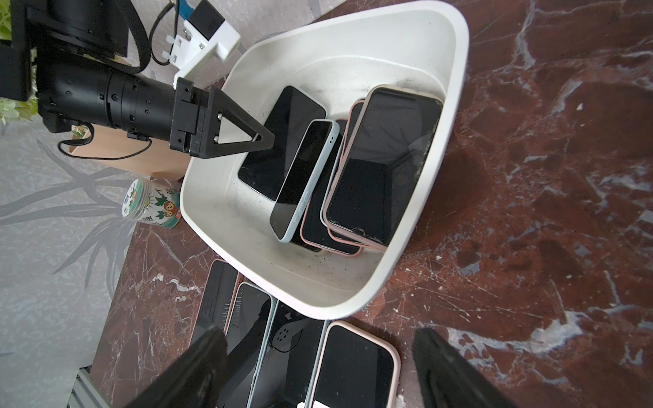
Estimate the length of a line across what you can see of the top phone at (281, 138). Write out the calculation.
Actual size ≈ 15.1 cm
Endpoints: (252, 188), (308, 96)
Size in pixels = √((308 − 252)² + (188 − 96)²) = 108 px
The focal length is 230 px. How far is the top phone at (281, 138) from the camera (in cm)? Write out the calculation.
Depth = focal length × actual size ÷ size in pixels = 230 × 15.1 ÷ 108 = 32.2 cm
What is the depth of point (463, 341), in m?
0.188
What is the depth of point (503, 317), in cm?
17.9
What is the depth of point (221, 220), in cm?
35.9
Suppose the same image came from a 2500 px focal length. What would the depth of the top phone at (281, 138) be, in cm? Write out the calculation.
Depth = focal length × actual size ÷ size in pixels = 2500 × 15.1 ÷ 108 = 349.5 cm
